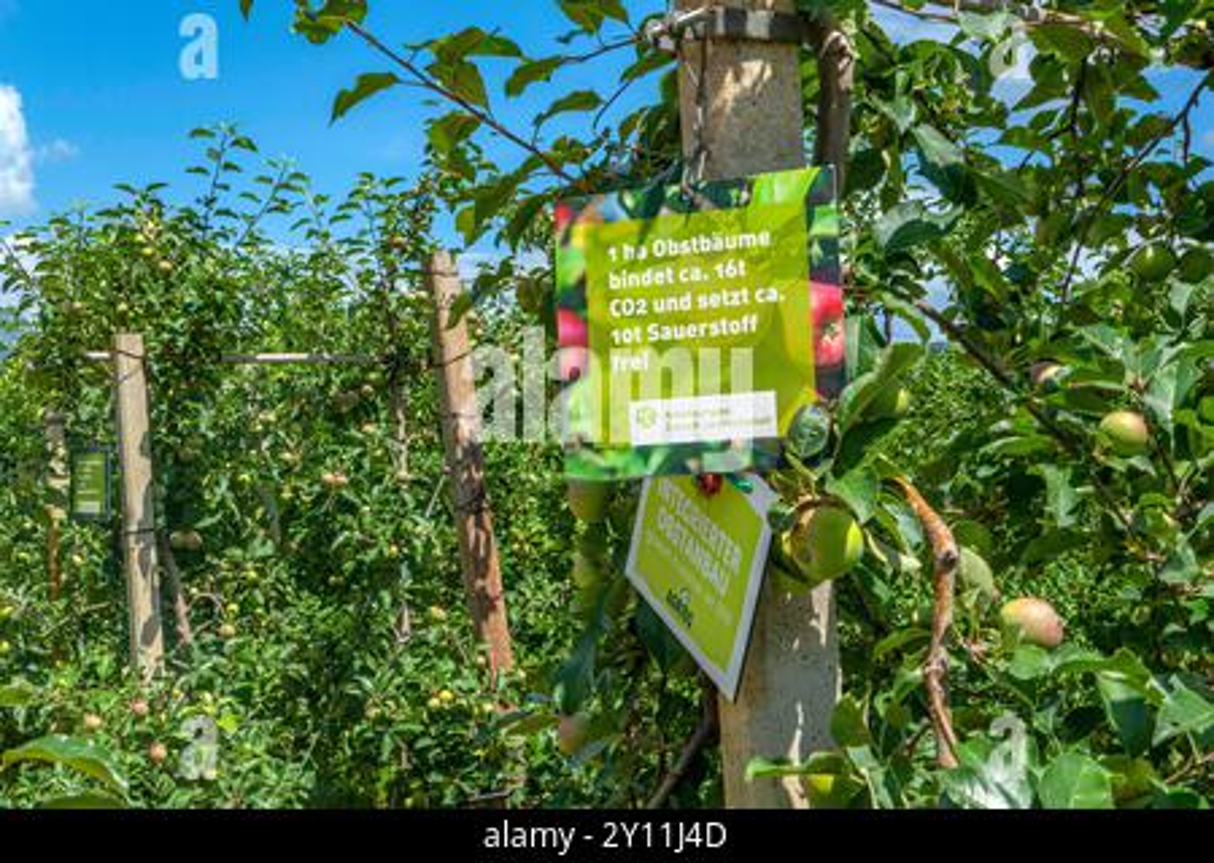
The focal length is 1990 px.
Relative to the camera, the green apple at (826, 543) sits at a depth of 1.81m.
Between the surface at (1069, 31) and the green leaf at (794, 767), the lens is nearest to the green leaf at (794, 767).
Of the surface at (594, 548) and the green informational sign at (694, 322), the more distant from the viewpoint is the surface at (594, 548).
